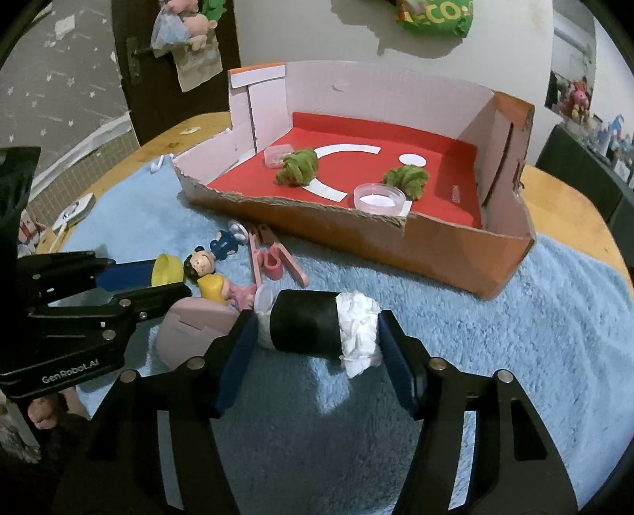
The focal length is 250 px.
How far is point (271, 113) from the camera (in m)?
0.281
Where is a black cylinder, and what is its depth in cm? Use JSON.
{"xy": [304, 325], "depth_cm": 11.2}
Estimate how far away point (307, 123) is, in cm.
31.4
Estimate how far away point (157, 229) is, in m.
0.198
